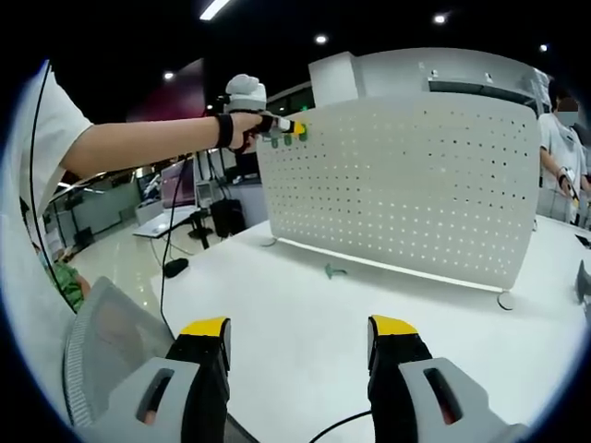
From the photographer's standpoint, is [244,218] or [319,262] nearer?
[319,262]

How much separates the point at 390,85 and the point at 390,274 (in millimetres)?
2802

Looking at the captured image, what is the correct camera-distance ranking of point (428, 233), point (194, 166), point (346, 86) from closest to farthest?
1. point (428, 233)
2. point (194, 166)
3. point (346, 86)

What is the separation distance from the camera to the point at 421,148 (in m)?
0.277

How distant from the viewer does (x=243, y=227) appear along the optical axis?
2810 mm

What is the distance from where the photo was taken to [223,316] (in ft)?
1.117

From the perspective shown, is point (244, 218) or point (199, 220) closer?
point (199, 220)

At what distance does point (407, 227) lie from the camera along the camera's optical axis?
35.1 cm

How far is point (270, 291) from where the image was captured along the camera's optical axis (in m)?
0.406

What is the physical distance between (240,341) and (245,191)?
251.6 cm

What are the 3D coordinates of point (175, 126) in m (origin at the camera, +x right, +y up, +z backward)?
(-0.183, 0.150, -0.219)

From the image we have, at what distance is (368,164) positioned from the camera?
361 mm

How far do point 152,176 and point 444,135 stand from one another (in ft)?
19.306

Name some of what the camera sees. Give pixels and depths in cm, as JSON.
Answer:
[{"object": "counter", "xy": [305, 314], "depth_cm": 32.9}]

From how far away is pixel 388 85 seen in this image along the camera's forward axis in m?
1.959

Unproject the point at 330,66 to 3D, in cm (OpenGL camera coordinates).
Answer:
(45.7, 235.2, -210.1)

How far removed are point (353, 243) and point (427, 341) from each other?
287 millimetres

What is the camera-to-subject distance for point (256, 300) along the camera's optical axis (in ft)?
1.247
